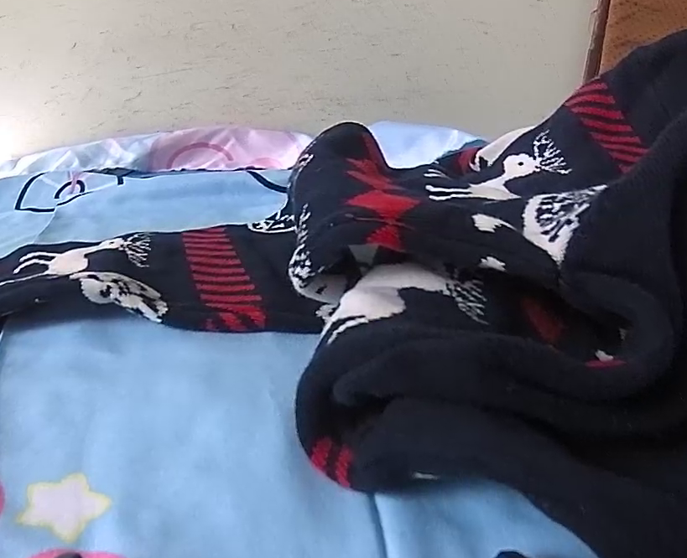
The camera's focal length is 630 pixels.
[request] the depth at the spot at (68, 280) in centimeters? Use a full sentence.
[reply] The camera sees the spot at (68, 280) at a depth of 23.2 cm.
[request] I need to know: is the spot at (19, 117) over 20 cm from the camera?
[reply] Yes
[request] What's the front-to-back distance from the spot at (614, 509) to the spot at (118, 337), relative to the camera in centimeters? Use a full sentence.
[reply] The extra depth of the spot at (118, 337) over the spot at (614, 509) is 10.6 cm.
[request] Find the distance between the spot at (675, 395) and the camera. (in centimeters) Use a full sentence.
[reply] Looking through the camera, the spot at (675, 395) is about 16.2 cm away.
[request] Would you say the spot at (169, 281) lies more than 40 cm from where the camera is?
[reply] No
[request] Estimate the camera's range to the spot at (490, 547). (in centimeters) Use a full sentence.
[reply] Seen from the camera, the spot at (490, 547) lies at a depth of 14.9 cm.
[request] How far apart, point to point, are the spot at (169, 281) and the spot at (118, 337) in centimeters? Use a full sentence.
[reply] The estimated distance from the spot at (118, 337) to the spot at (169, 281) is 3.0 cm.
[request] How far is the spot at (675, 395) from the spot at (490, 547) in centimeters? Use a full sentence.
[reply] Measured point to point, the spot at (675, 395) and the spot at (490, 547) are 7.1 cm apart.
